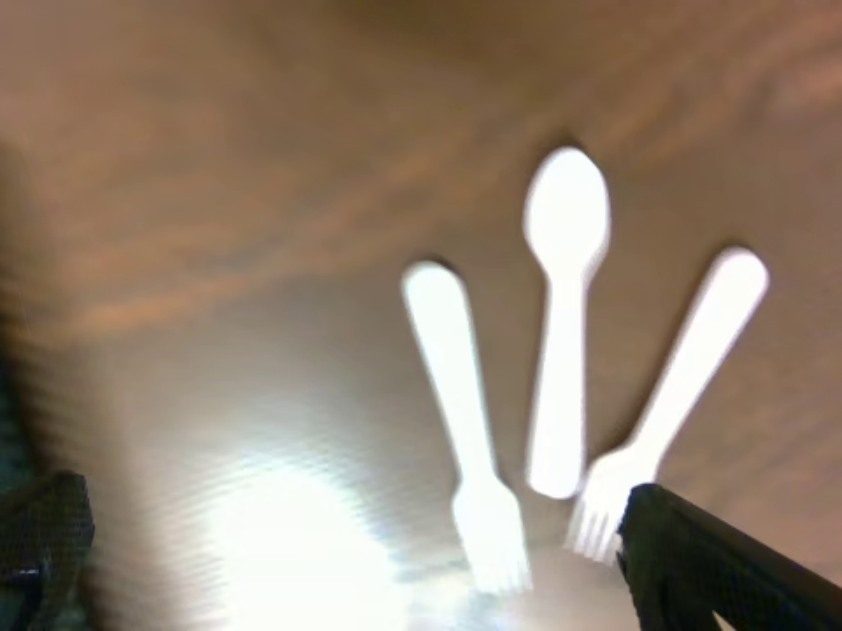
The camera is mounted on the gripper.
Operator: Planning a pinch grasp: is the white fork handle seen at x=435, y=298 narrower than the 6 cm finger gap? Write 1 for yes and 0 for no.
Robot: 1
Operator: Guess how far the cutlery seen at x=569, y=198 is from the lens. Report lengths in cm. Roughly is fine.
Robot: I'd say 26 cm.
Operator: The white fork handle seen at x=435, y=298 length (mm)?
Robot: Probably 107 mm.
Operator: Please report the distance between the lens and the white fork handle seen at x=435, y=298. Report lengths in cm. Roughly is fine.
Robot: I'd estimate 27 cm.
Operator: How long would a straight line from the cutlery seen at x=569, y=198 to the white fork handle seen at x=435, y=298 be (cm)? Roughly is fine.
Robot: roughly 8 cm
